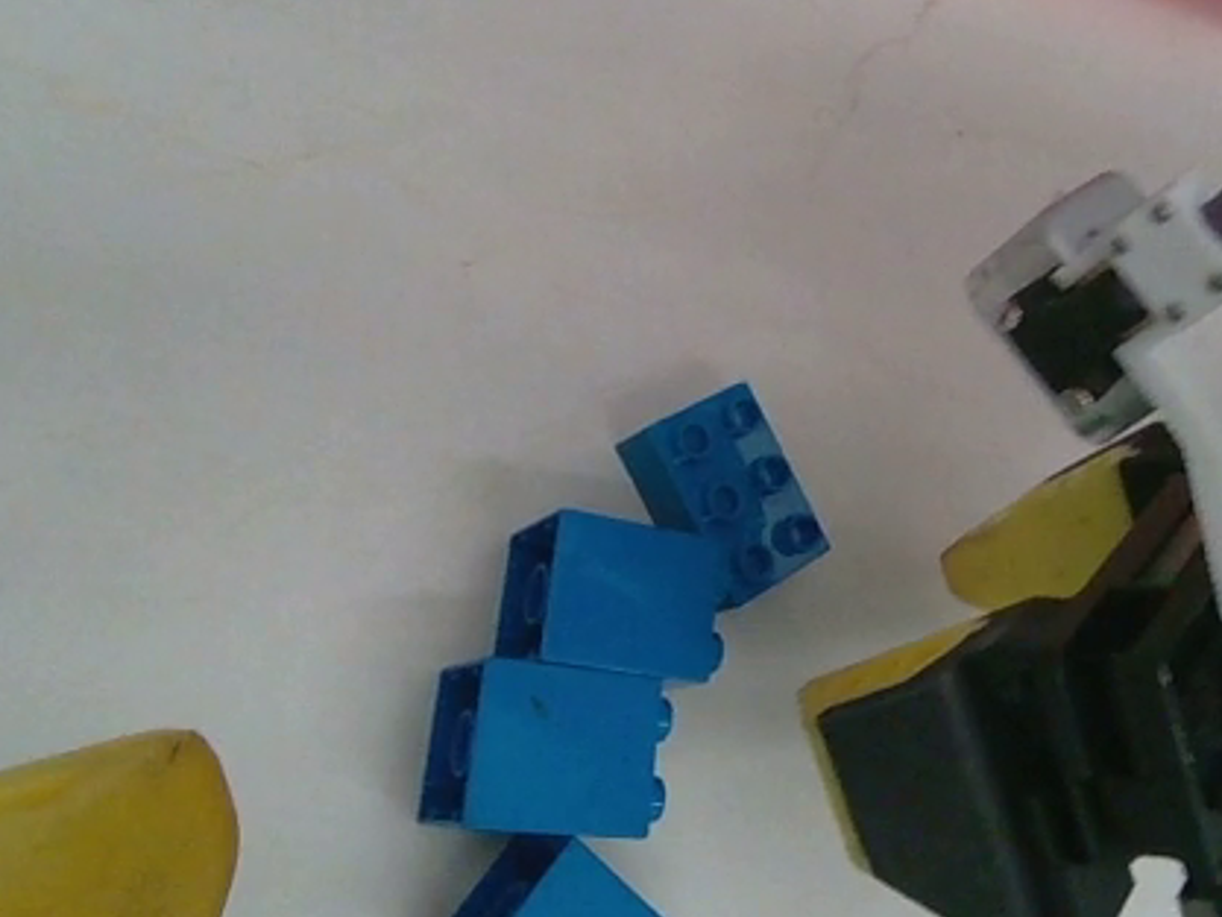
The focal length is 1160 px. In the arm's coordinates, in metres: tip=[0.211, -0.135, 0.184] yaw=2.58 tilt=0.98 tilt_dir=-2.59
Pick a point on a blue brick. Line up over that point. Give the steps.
Blue brick: pixel (707, 470)
Where the gripper would land: (329, 815)
Gap right in the picture ≈ 0.072 m
Gap up in the picture ≈ 0.077 m
Picture right, in the arm's axes = (cos(yaw), sin(yaw)) = (cos(2.58), sin(2.58)) = (-0.846, 0.533)
Picture up, in the arm's axes = (-sin(yaw), cos(yaw)) = (-0.533, -0.846)
Move = gap right × picture right + gap up × picture up = 0.072 × (-0.846, 0.533) + 0.077 × (-0.533, -0.846) = (-0.102, -0.027) m
Target = tip + move = (0.211, -0.135) + (-0.102, -0.027) = (0.109, -0.162) m
Distance to move = √((-0.102)² + (-0.027)²) = 0.106 m
Lined up before moving (within 0.02 m)? 0.106 ≥ 0.02, so no
